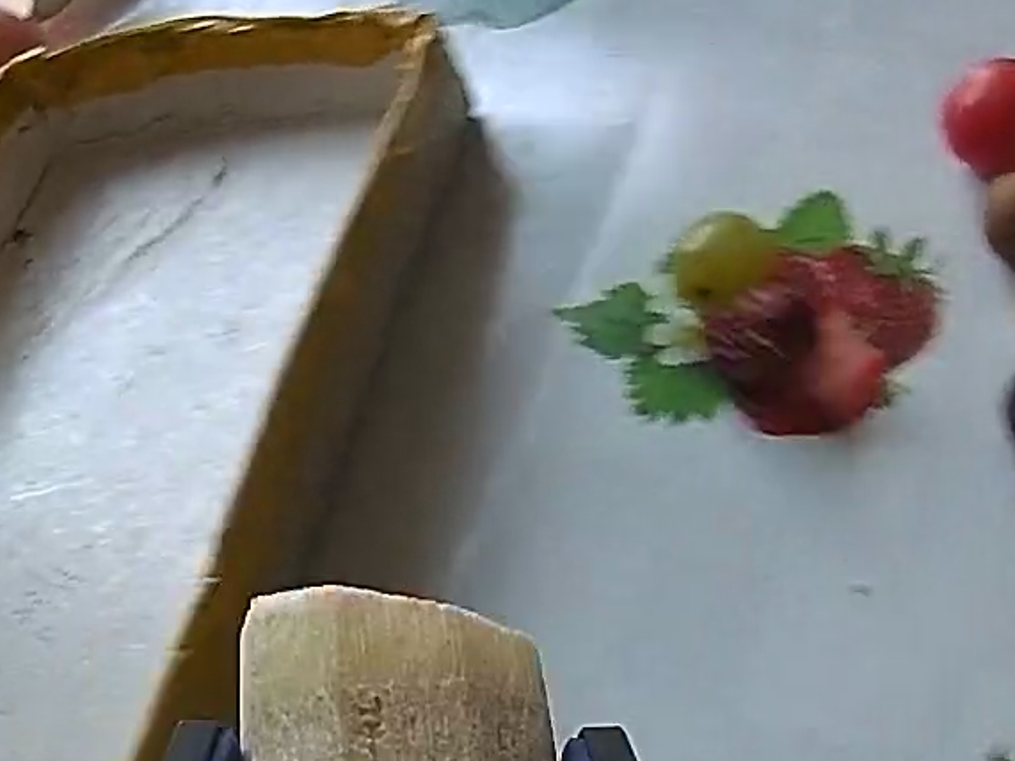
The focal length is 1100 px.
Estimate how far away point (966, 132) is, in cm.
23.9
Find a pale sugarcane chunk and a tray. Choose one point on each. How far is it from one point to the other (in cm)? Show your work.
Pale sugarcane chunk: at (397, 738), depth ≈ 11.2 cm
Tray: at (351, 246), depth ≈ 26.3 cm
Gap in the image plane ≈ 8.3 cm
Depth gap = 26.3 - 11.2 = 15.1 cm
Straight-line distance = sqrt(gap in the image plane^2 + depth gap^2) = sqrt(8.3^2 + 15.1^2) = 17.2 cm
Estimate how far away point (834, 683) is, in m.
0.202
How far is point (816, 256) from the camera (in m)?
0.257
